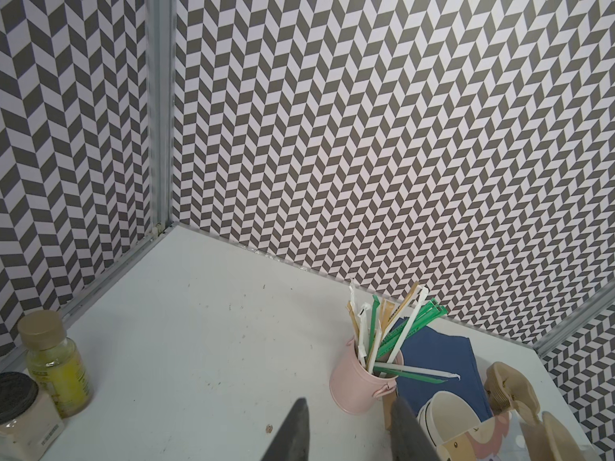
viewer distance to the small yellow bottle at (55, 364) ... 27.4 cm
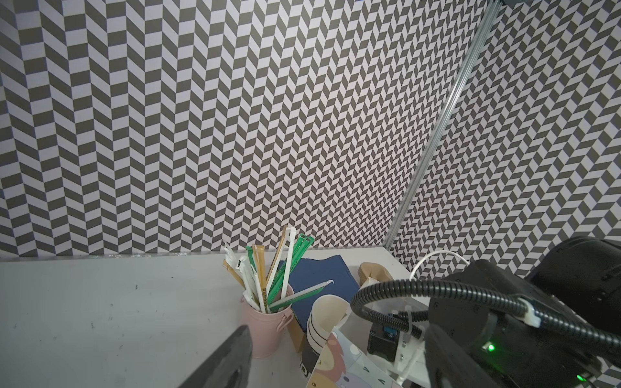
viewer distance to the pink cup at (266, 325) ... 39.7 cm
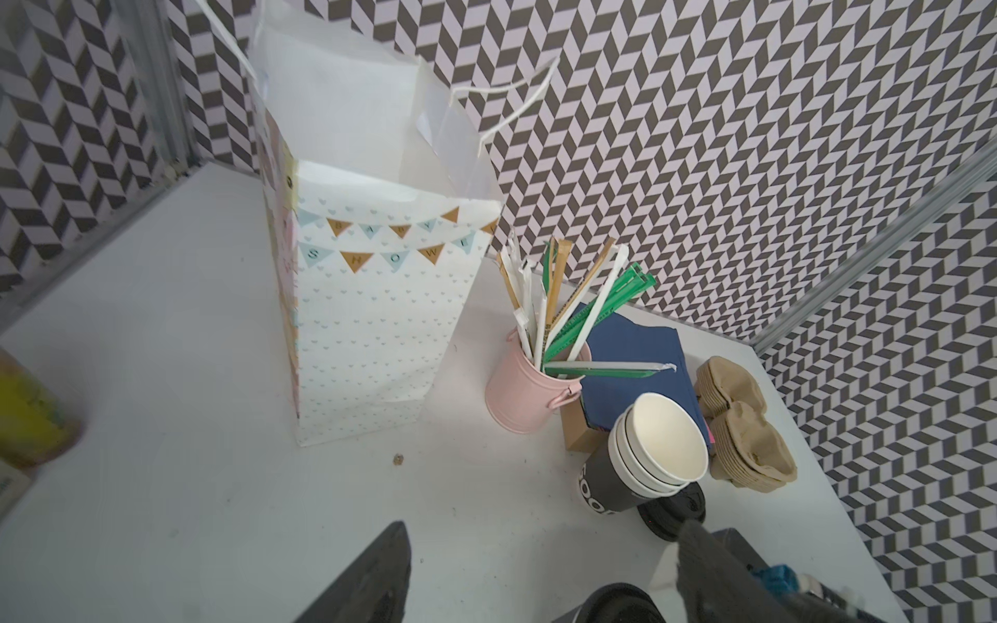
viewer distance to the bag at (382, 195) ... 18.0 cm
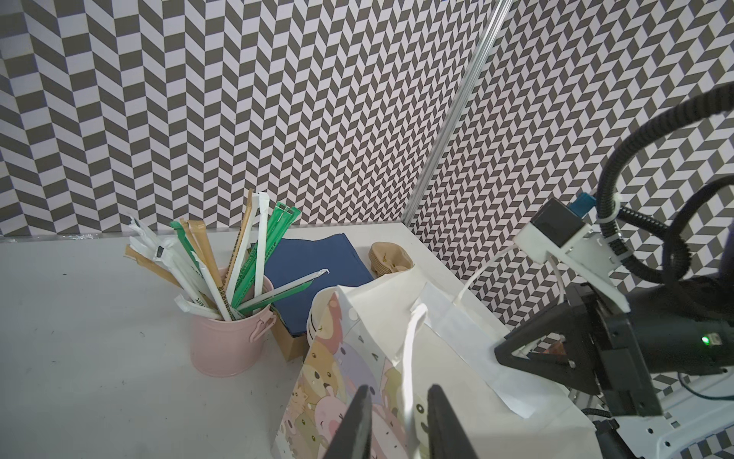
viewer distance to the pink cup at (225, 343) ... 32.8 cm
